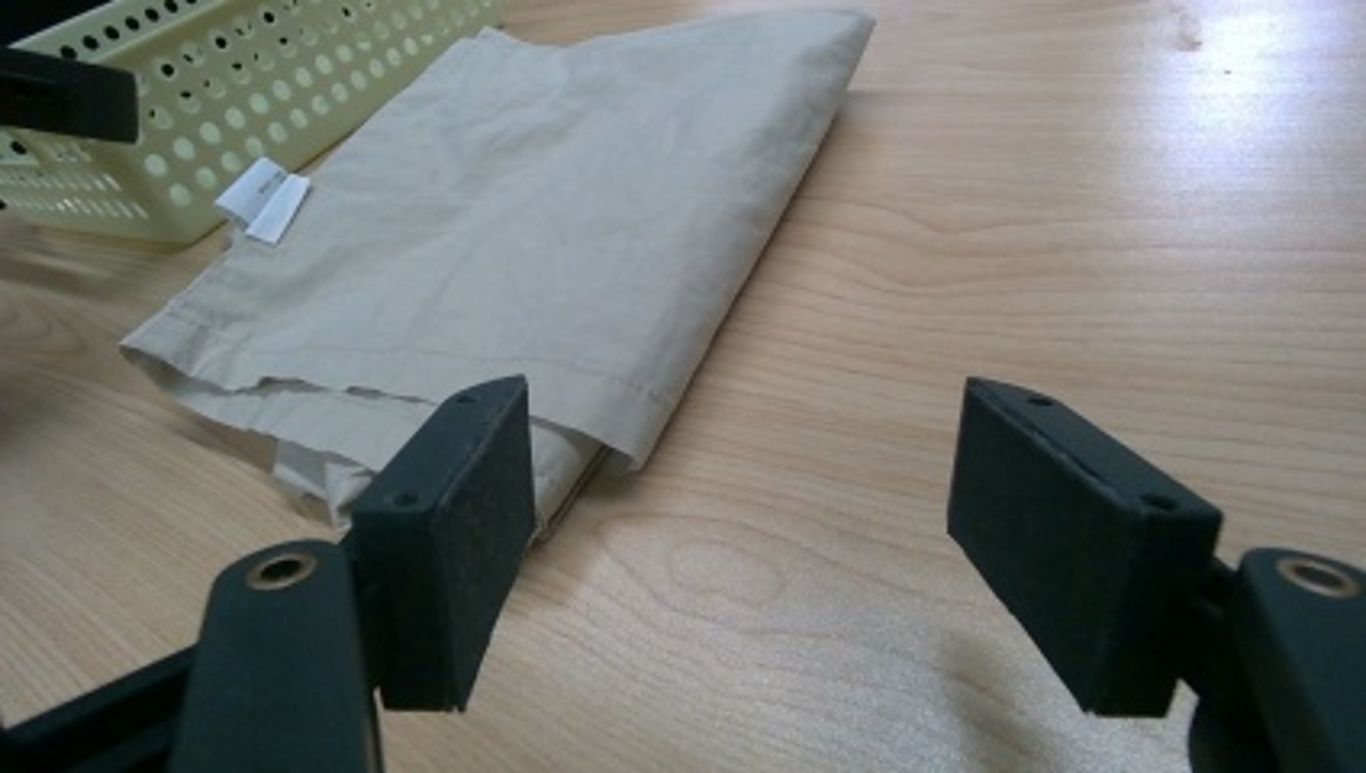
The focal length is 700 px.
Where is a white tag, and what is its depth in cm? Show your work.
Position in the image: (262, 201)
Edges: (245, 229), (277, 165)
Apparent span = √((277 − 245)² + (229 − 165)²) = 72 px
Actual span ≈ 2.6 cm
Distance from the camera = focal length × actual span ÷ apparent span = 700 × 2.6 ÷ 72 = 25.3 cm
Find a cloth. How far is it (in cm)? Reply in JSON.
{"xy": [542, 210], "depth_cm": 22.2}
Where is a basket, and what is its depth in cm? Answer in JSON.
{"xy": [262, 75], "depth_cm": 34.9}
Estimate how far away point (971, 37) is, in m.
0.287
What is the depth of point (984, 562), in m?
0.094
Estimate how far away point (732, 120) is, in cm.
21.7
